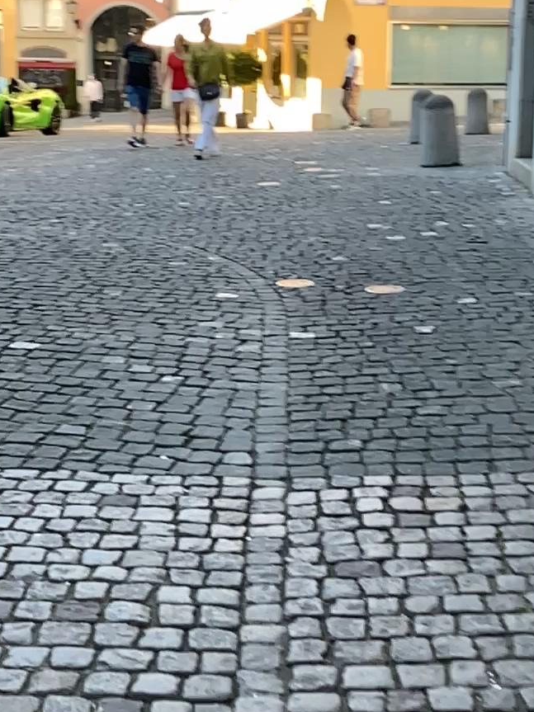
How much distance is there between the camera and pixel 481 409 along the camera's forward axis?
4.35m

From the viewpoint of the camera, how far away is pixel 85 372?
478 centimetres

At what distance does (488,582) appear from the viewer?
10.0 ft

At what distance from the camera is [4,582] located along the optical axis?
3046 mm

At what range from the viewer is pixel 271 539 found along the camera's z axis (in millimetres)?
3355

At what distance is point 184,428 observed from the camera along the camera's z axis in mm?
4223

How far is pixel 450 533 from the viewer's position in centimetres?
336
